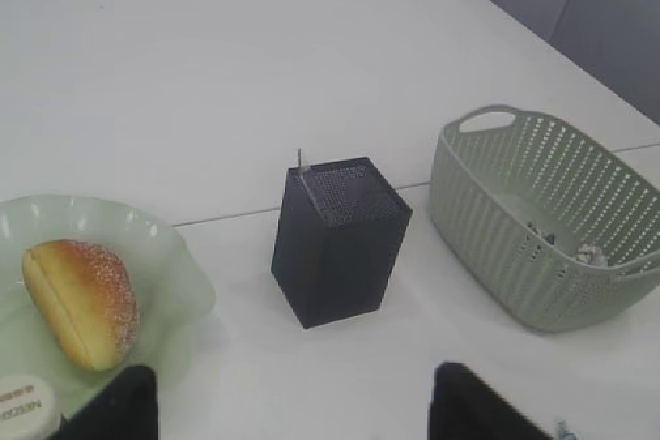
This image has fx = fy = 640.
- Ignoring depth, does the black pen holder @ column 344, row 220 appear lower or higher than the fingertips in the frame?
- In the frame, the black pen holder @ column 344, row 220 appears higher than the fingertips.
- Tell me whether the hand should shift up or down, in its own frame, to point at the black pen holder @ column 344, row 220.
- Shift down.
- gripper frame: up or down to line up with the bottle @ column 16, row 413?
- Shift down.
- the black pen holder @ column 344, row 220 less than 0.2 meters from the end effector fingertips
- no
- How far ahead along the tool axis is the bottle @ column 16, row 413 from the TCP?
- Around 0.107 meters forward.
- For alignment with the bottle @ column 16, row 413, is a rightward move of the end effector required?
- no
